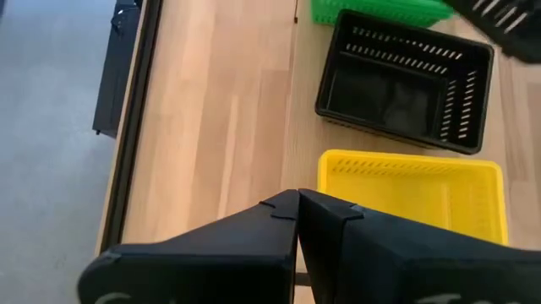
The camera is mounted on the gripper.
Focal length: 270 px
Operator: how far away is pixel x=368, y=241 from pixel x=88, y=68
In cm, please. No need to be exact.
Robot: Approx. 169 centimetres.
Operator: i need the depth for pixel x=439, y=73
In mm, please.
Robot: Approx. 309 millimetres.
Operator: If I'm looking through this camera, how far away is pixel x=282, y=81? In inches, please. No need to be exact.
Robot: Approx. 19 inches.
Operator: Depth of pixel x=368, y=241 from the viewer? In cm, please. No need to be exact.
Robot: Approx. 5 centimetres.
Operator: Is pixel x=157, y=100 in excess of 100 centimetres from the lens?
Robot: No.
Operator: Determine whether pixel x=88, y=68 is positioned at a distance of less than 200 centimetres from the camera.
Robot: Yes.
